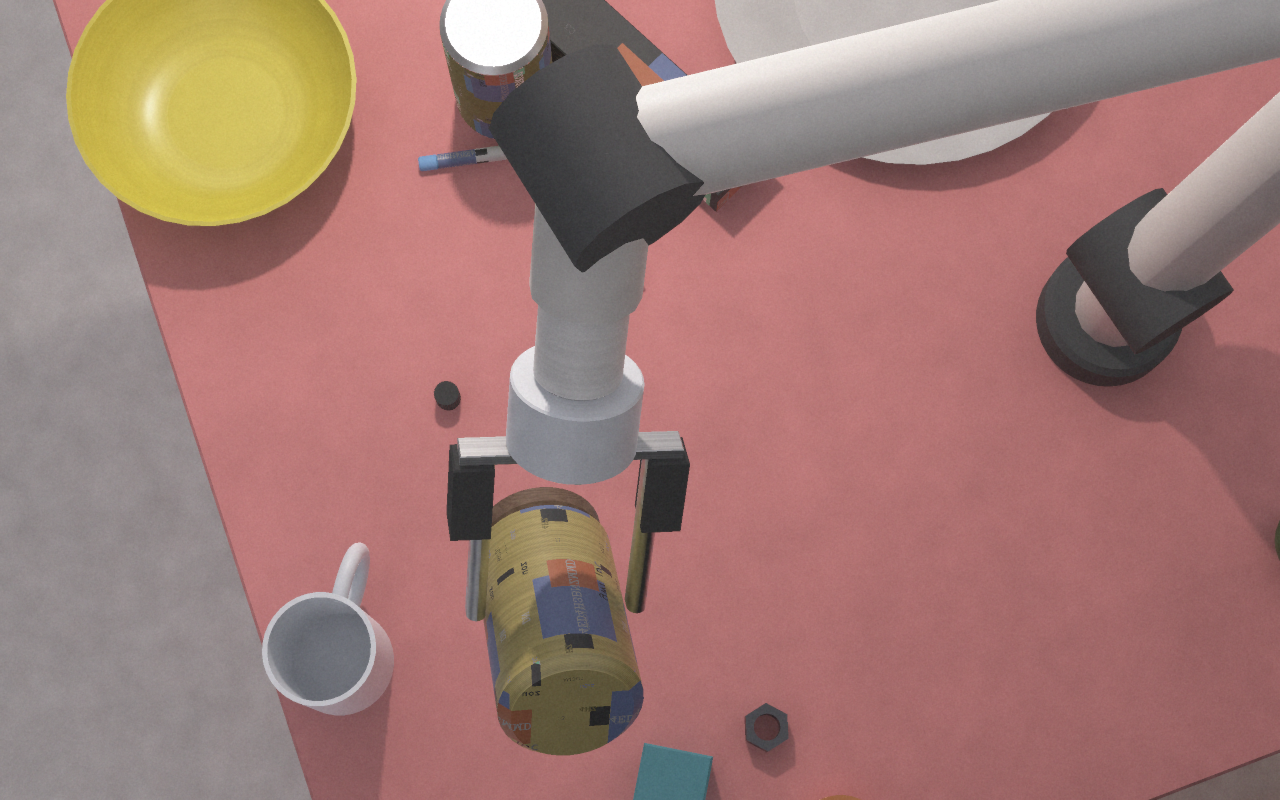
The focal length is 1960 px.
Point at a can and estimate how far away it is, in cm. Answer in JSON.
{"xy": [492, 52], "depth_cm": 118.2}
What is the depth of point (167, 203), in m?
1.261
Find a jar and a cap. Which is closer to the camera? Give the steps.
Jar: pixel (557, 626), depth: about 96.9 cm
Cap: pixel (447, 395), depth: about 124.5 cm
Compare the depths: 96.9 < 124.5
Answer: jar
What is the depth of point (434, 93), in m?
1.305
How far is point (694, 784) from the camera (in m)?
1.167
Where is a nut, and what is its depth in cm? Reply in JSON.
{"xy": [777, 717], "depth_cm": 120.4}
